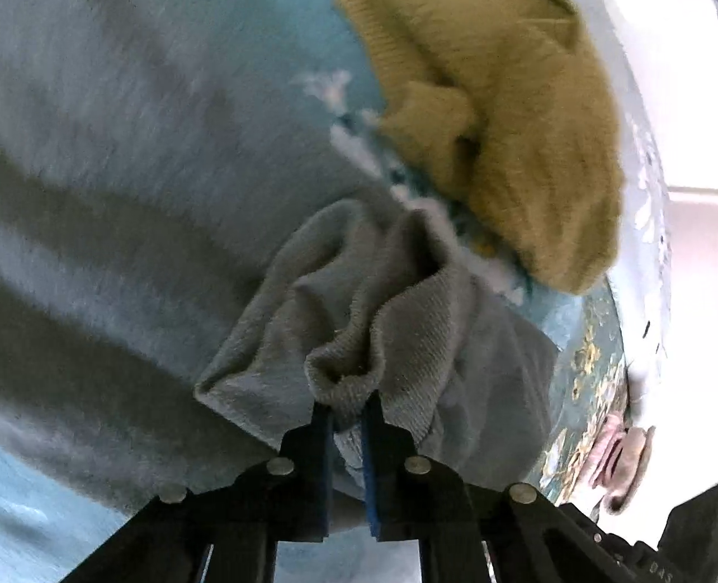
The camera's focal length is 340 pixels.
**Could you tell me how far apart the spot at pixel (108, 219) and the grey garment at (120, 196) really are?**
12 mm

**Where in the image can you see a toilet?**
This image doesn't seem to have a toilet in it.

